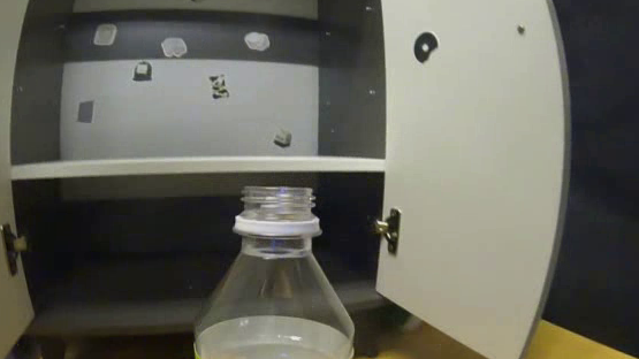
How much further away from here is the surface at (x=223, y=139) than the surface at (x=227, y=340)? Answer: 55.8 centimetres farther.
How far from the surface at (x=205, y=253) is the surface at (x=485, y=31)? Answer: Somewhere around 57.2 centimetres.
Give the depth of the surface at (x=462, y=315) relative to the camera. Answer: It's 33.4 centimetres away.
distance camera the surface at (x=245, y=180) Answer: About 64.9 centimetres.
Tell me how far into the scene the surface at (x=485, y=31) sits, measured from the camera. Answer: 30.5 centimetres.
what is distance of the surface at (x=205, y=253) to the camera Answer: I'd say 61.6 centimetres.
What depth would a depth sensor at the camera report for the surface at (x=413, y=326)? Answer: 59.9 centimetres, roughly.
